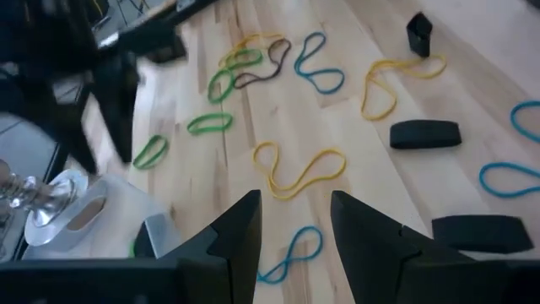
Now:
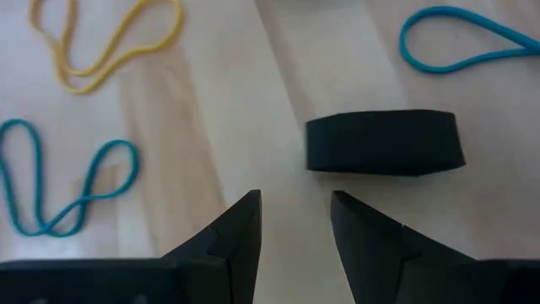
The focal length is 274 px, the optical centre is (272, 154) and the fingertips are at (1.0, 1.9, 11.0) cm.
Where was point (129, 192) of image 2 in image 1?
[317, 257]
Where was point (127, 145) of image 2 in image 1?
[315, 230]
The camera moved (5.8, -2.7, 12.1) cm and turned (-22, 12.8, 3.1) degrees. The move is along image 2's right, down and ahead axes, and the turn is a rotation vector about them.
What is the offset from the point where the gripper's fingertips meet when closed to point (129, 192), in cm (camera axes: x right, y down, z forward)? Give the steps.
Match in image 1: (317, 257)
Lens distortion: small
Corrected for the turn = (317, 257) rotated by (22, -12.8, -3.1) degrees = (256, 146)
Parallax in x = 256 - 129 = 127 px
Pixels from centre = 256 - 272 = -16 px
Depth = (focal length × move right - pixels from centre × move ahead) / parallax = (274 × 5.8 - (-16) × 12.1) / 127 = (1589.2 - (-193.6)) / 127 = 1782.8 / 127 = 14.0 cm
Right of the camera = (x - centre x) × depth / focal length = (129 - 272) × 14.0 / 274 = -7.3 cm
Down from the camera = (y - centre y) × depth / focal length = (192 - 154) × 14.0 / 274 = 1.9 cm
Offset = (right, down, depth) - fingertips = (-7.3, 1.9, 14.0) - (1.0, 1.9, 11.0) = (-8.3, 0.0, 3.0) cm
Between the fingers? no
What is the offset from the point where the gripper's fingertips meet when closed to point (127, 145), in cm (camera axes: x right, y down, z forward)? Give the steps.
Match in image 1: (315, 230)
Lens distortion: small
Corrected for the turn = (315, 230) rotated by (22, -12.8, -3.1) degrees = (253, 122)
Parallax in x = 253 - 127 = 126 px
Pixels from centre = 253 - 272 = -19 px
Depth = (focal length × move right - pixels from centre × move ahead) / parallax = (274 × 5.8 - (-19) × 12.1) / 126 = (1589.2 - (-229.9)) / 126 = 1819.1 / 126 = 14.4 cm
Right of the camera = (x - centre x) × depth / focal length = (127 - 272) × 14.4 / 274 = -7.6 cm
Down from the camera = (y - centre y) × depth / focal length = (145 - 154) × 14.4 / 274 = -0.5 cm
Offset = (right, down, depth) - fingertips = (-7.6, -0.5, 14.4) - (1.0, 1.9, 11.0) = (-8.6, -2.4, 3.4) cm
Between the fingers? no
